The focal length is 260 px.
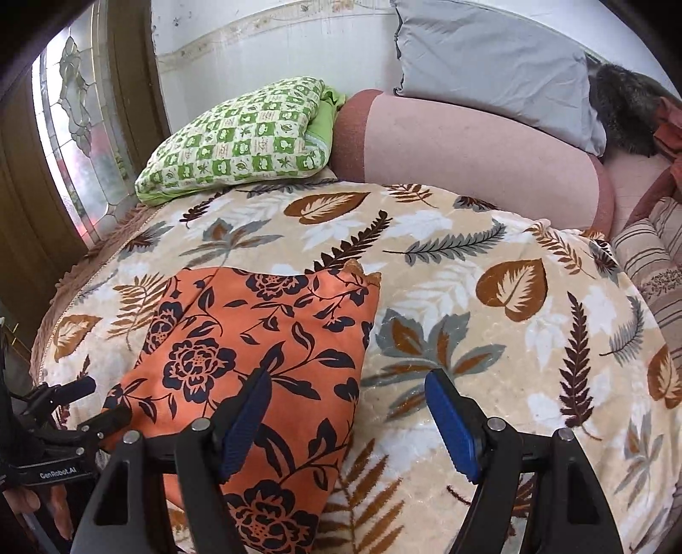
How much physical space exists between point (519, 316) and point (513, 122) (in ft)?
1.763

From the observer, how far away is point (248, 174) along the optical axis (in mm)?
489

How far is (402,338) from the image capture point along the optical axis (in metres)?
0.289

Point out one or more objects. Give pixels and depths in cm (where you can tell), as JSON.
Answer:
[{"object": "pink bolster", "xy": [469, 149], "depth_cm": 47.7}, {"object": "grey cushion", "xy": [490, 60]}, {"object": "green checked pillow", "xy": [239, 141], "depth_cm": 45.6}, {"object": "leaded glass window", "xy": [81, 128]}]

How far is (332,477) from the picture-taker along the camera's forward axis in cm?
16.3

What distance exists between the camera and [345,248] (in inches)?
15.53

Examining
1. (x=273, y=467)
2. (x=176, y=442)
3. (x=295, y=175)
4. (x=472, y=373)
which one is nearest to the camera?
(x=176, y=442)

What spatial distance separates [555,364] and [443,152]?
488mm

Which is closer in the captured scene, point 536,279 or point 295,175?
point 536,279

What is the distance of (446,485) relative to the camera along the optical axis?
0.176 meters

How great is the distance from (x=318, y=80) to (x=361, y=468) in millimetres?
860

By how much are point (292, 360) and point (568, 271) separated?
0.486 m

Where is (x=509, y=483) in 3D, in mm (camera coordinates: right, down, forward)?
(43, 48, 46)

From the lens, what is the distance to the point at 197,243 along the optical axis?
1.369ft

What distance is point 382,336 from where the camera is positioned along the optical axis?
29.1 cm

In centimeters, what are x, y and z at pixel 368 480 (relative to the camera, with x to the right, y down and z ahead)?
(2.0, 15.5, 18.6)

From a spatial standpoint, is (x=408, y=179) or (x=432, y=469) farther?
(x=408, y=179)

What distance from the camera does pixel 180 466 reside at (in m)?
0.052
